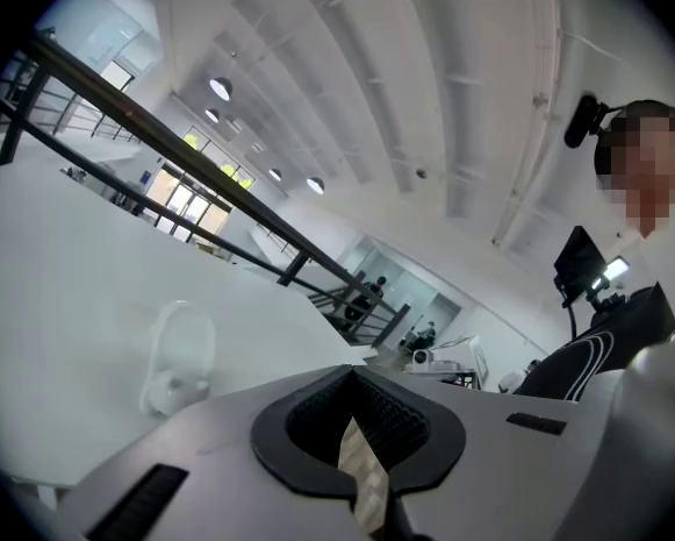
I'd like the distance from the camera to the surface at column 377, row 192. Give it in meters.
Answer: 5.137 m
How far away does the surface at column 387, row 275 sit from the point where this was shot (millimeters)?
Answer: 5974 mm
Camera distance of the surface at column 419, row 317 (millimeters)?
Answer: 5093 mm
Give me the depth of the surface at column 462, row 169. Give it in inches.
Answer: 103.4 in
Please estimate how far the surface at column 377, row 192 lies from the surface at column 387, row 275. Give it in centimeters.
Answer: 276.1 cm
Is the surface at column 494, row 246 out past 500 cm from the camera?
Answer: no
